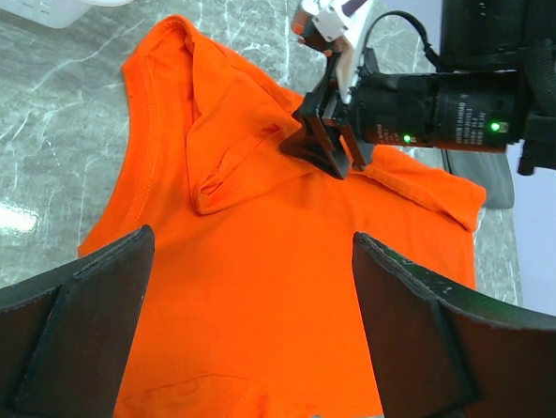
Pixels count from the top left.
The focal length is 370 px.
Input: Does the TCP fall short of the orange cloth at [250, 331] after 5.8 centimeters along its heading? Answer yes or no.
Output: No
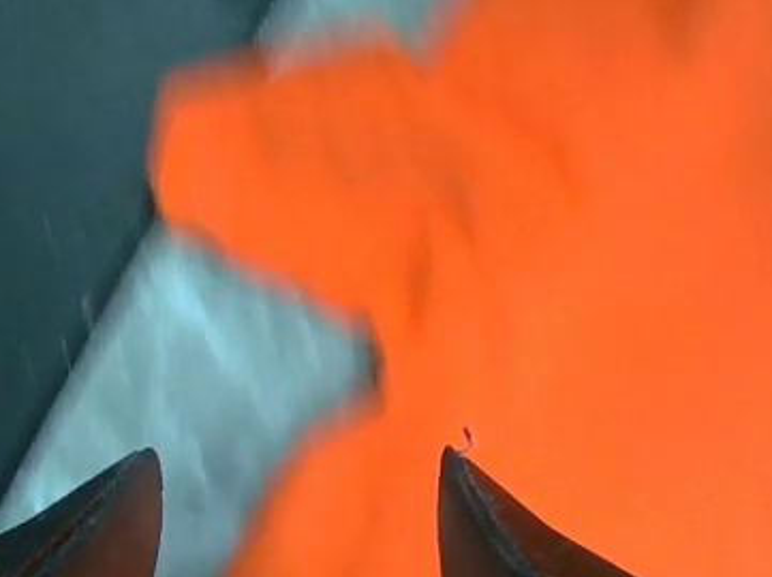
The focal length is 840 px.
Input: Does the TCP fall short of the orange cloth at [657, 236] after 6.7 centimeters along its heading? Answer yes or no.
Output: Yes
